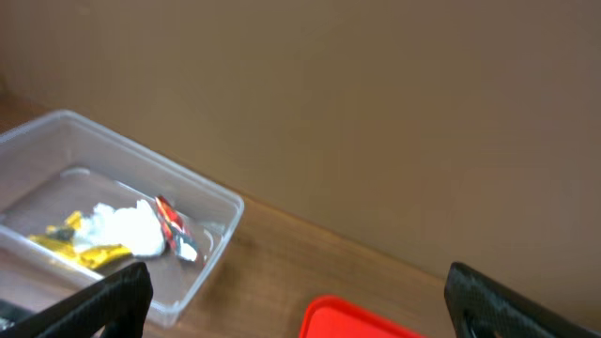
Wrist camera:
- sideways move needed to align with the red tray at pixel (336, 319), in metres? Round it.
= right 0.06
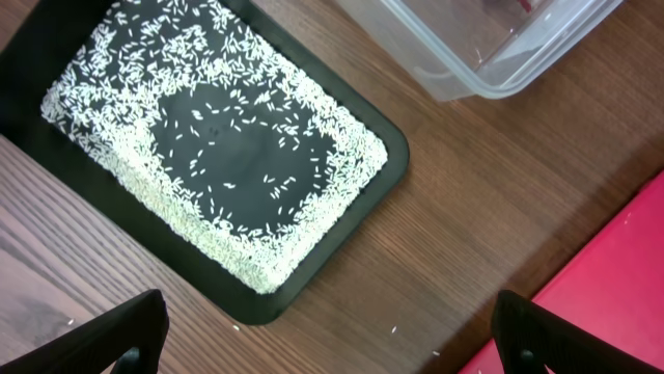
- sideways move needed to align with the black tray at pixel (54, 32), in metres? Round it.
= left 0.21
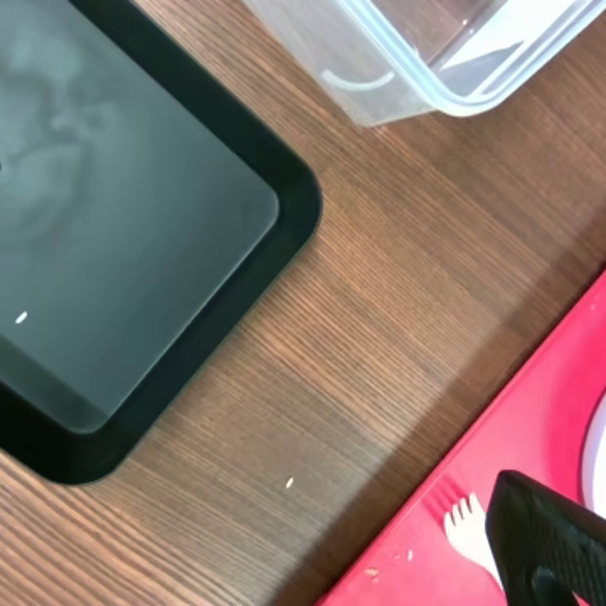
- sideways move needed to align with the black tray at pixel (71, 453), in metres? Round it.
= left 0.08
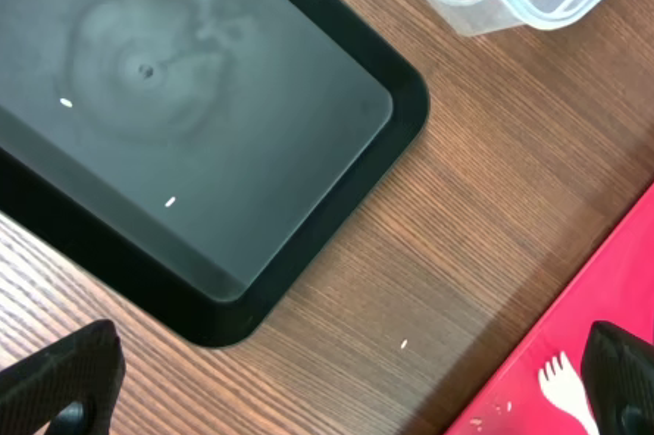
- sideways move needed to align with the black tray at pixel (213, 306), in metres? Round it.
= left 0.09
